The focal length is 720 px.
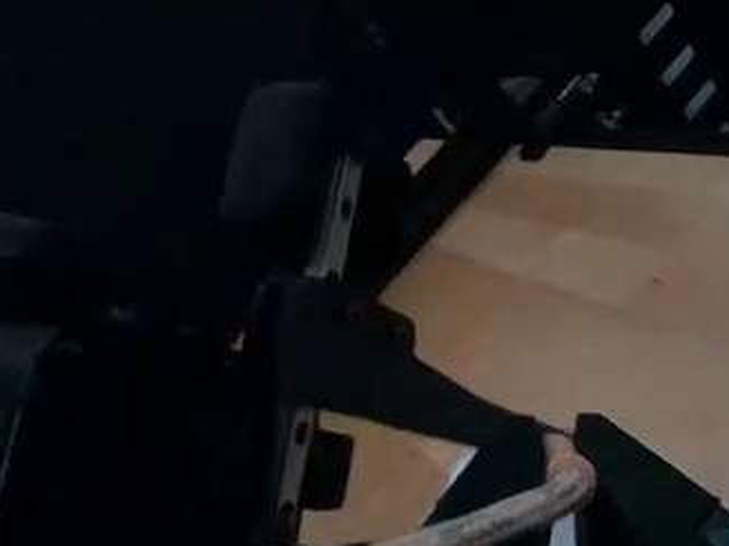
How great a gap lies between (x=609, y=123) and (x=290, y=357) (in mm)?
580

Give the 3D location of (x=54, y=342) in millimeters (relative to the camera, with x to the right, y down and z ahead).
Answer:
(-54, 13, 136)

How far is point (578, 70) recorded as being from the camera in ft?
2.113

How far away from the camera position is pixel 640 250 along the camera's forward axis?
415 mm

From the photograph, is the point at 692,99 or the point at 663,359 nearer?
the point at 663,359

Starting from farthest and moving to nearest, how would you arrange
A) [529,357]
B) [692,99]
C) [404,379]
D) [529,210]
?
[692,99], [529,210], [529,357], [404,379]

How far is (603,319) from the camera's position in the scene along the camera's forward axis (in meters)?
0.394

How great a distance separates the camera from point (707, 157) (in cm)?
43.1

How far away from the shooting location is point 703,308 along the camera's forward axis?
1.128 ft

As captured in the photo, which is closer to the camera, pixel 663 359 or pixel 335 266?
pixel 335 266

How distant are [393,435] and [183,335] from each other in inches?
12.22

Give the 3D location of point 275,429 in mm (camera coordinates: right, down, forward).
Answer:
(-20, 37, 172)

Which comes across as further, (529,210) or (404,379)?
(529,210)

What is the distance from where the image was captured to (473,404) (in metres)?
0.157

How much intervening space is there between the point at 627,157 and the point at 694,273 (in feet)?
0.513

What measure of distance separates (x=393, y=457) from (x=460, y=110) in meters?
0.330

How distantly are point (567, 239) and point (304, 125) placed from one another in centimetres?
34.4

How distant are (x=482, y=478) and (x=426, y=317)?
0.464m

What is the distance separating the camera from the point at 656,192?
0.442 m

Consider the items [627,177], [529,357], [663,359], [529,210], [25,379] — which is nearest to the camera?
[25,379]

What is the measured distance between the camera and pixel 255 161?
0.572ft

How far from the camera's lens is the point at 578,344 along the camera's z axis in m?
0.396

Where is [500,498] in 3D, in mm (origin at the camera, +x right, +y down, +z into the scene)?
(14, 24, 73)
